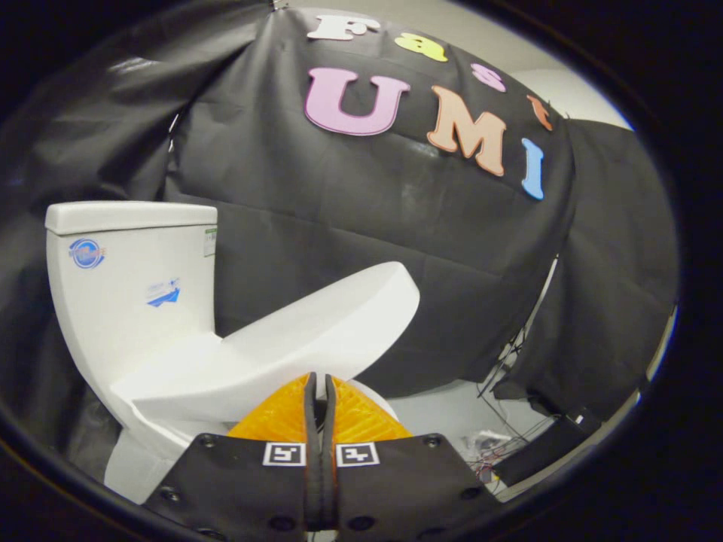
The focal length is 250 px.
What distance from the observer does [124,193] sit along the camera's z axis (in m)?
0.350

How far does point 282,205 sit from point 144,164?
423 millimetres

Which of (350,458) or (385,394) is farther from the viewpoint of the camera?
(385,394)

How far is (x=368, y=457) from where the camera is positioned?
5.9cm

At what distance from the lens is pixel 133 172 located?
35.5cm

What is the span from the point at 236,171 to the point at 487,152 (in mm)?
807

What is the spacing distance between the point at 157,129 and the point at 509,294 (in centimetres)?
130.2

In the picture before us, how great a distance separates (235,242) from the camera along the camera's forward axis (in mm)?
622

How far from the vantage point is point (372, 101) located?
1.924ft

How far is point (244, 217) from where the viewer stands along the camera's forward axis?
0.613m

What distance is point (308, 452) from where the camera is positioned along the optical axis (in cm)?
6.0

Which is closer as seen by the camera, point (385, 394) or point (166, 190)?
point (166, 190)

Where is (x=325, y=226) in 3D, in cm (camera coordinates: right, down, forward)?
(-9.6, -14.0, 66.6)

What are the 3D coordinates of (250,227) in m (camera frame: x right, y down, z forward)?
(-0.302, -0.141, 0.623)

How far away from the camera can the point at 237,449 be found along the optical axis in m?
0.053

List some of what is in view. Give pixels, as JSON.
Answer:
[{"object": "white plastic toilet lid", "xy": [319, 324]}]

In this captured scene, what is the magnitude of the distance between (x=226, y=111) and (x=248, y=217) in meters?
0.417

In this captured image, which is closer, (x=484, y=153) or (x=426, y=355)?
(x=484, y=153)
